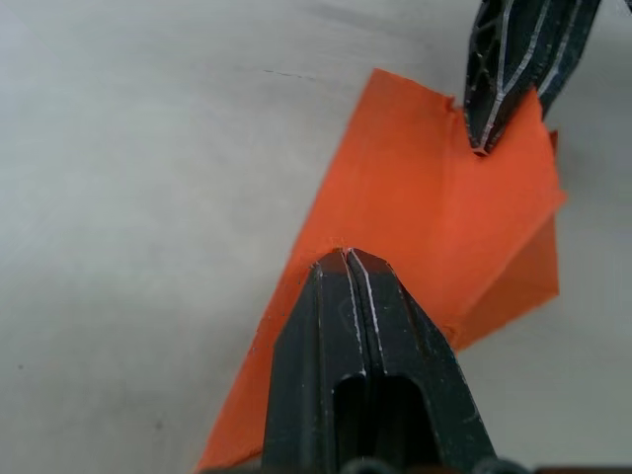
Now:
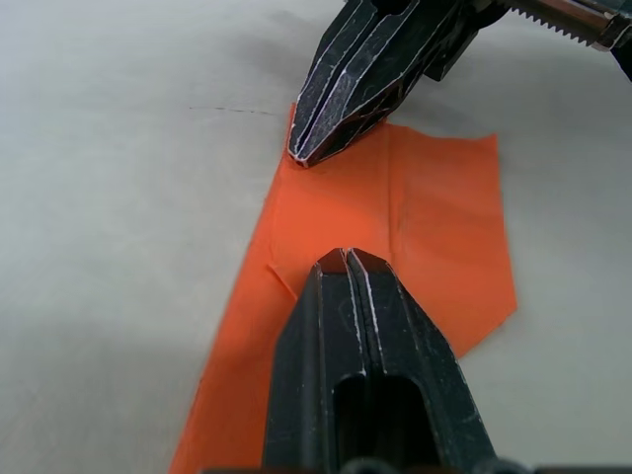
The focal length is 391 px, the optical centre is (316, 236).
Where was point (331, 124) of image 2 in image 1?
moved
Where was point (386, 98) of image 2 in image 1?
moved
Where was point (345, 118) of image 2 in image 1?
moved
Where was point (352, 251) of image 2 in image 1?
on the gripper
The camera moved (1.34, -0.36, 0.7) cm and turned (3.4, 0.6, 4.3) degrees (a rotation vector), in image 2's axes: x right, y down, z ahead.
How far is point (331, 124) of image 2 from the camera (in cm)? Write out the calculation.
Match in image 1: it moved, so can't triangulate
Depth ≈ 11.4 cm
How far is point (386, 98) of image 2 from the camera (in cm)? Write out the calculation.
Match in image 1: it moved, so can't triangulate
Depth ≈ 11.7 cm
